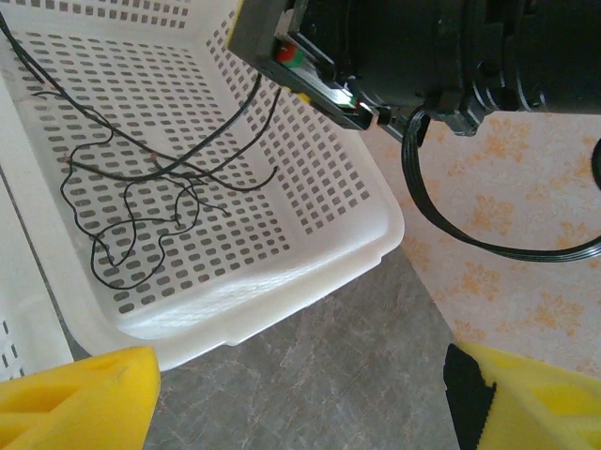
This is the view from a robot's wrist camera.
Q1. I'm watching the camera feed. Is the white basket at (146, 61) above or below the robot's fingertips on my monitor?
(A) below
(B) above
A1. (B) above

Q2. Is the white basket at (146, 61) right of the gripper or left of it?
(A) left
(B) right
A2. (A) left

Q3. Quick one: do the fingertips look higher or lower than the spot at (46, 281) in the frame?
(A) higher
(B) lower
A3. (B) lower

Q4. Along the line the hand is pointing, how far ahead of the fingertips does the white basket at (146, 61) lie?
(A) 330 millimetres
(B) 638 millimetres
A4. (A) 330 millimetres

